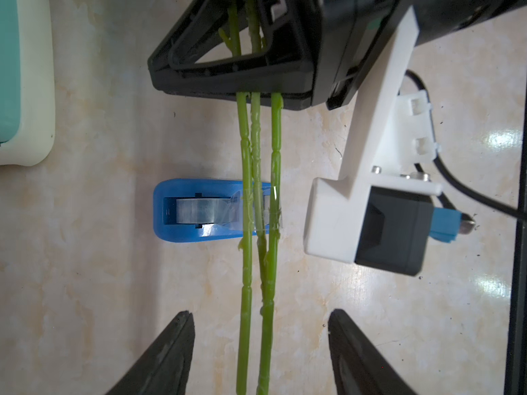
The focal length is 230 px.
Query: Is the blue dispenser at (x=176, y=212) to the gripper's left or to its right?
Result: left
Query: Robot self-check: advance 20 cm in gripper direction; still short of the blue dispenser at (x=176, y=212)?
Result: No.
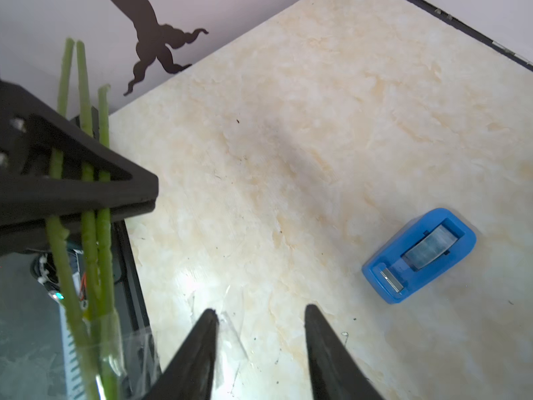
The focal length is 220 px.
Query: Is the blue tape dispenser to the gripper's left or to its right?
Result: right
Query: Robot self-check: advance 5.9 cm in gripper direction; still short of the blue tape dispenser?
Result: Yes.
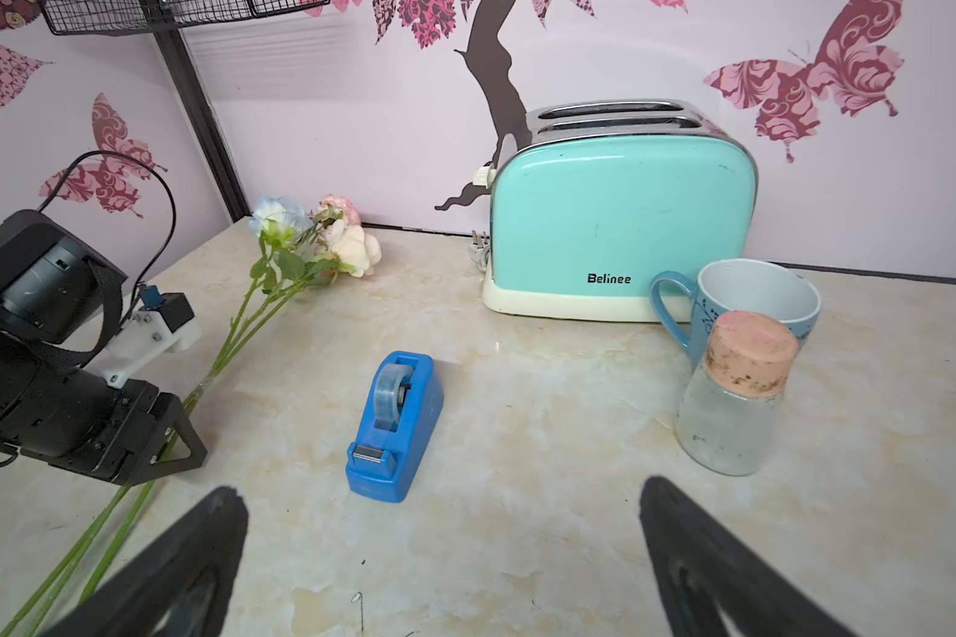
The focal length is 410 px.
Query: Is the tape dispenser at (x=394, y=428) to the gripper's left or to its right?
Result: left
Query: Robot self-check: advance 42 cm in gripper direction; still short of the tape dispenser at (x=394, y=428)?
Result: No.
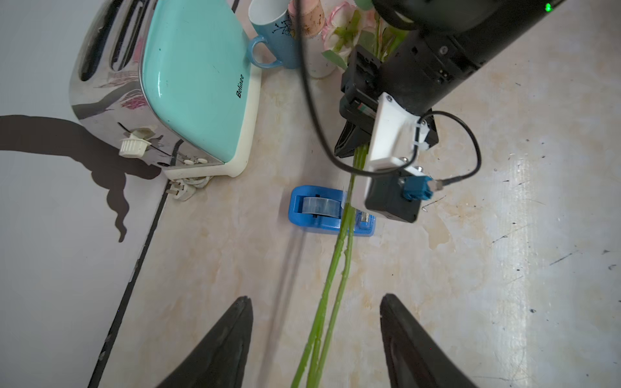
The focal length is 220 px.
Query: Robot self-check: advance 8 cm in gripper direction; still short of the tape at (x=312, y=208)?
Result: Yes.
